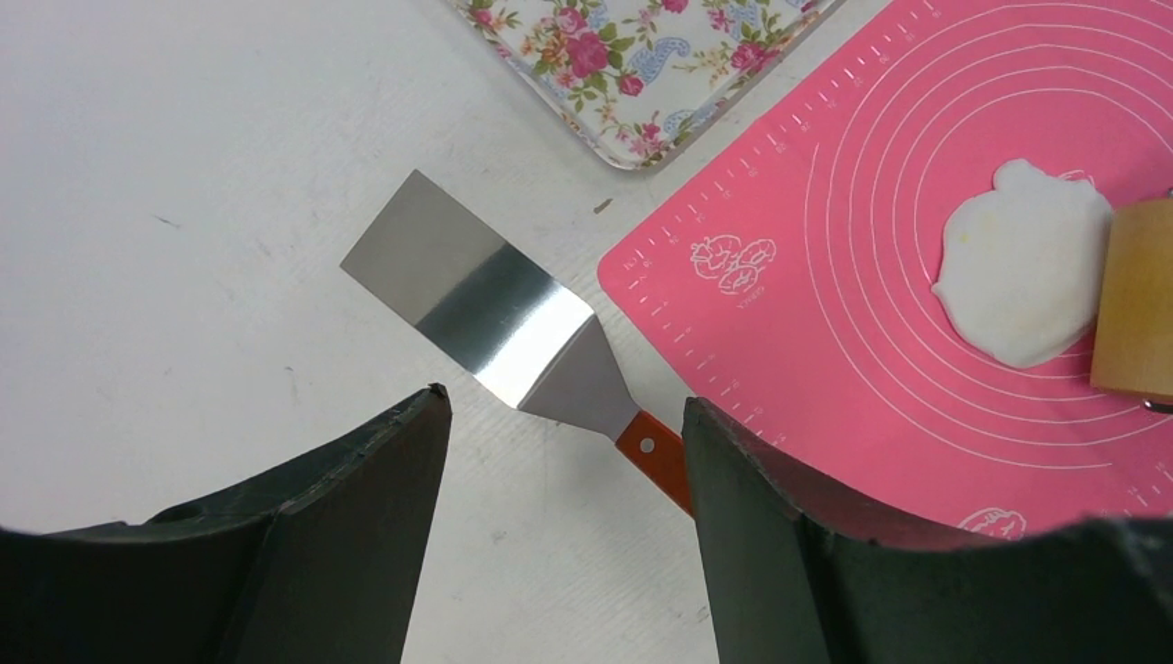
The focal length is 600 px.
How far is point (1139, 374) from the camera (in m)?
0.283
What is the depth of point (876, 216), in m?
0.325
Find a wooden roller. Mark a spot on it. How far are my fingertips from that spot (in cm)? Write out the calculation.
Where the fingertips would meet: at (562, 407), depth: about 14.9 cm
Wooden roller: at (1134, 328), depth: about 28.5 cm
Forward = object depth - fingertip depth = 28.5 - 14.9 = 13.6 cm
Right of the fingertips: about 27.1 cm
Down from the fingertips: about -2.2 cm
Straight-line distance = sqrt(forward^2 + right^2 + down^2) = sqrt(13.6^2 + 27.1^2 + (-2.2)^2) = 30.4 cm
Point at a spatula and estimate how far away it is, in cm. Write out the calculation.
Location: (433, 262)
Edge pixels: (504, 402), (583, 302)
Size in the image = sqrt((583 - 504)^2 + (402 - 302)^2) = 127 px
Real size: about 7.1 cm
Distance = focal length * real size / size in the image = 600 * 7.1 / 127 = 33.5 cm
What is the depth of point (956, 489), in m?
0.319
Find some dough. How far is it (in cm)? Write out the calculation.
Location: (1016, 287)
Edge pixels: (1002, 361), (1041, 170)
Size in the image = sqrt((1041 - 1002)^2 + (361 - 170)^2) = 195 px
Real size: about 10.5 cm
Distance = focal length * real size / size in the image = 600 * 10.5 / 195 = 32.3 cm
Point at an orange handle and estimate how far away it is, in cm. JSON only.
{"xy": [649, 443], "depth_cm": 27.8}
